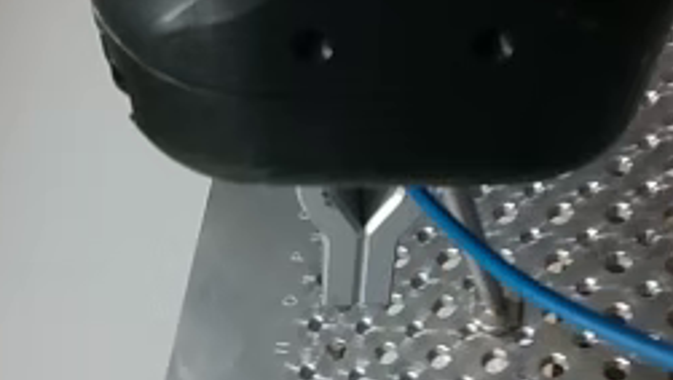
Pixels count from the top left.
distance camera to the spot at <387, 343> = 12.3 inches
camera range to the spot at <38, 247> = 52.4 inches
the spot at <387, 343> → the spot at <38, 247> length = 45.0 inches
